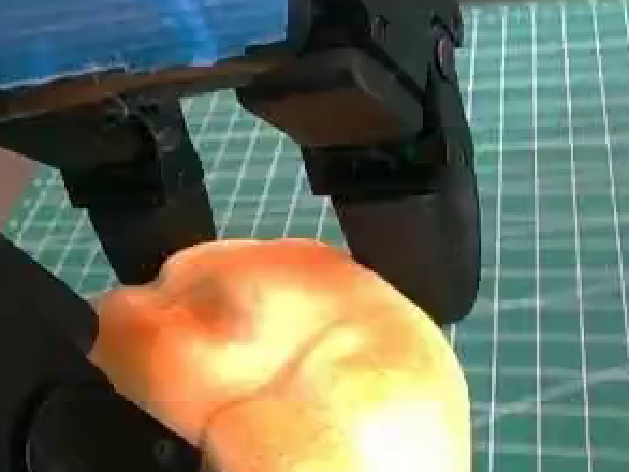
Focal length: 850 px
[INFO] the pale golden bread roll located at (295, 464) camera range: 0.116m.
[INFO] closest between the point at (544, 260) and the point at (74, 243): The point at (544, 260).
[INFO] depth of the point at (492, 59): 0.277m.
